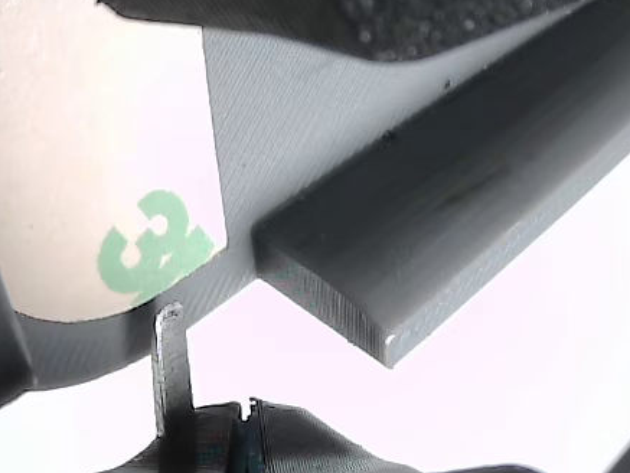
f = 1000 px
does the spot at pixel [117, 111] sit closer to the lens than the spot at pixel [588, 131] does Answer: yep
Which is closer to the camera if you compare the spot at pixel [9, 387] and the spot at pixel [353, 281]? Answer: the spot at pixel [9, 387]
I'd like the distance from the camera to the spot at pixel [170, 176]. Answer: 9.6cm
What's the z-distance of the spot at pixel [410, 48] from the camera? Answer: 6.4cm
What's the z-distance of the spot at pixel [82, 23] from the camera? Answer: 8.2cm
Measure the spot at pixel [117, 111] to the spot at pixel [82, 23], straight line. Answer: 1.0cm
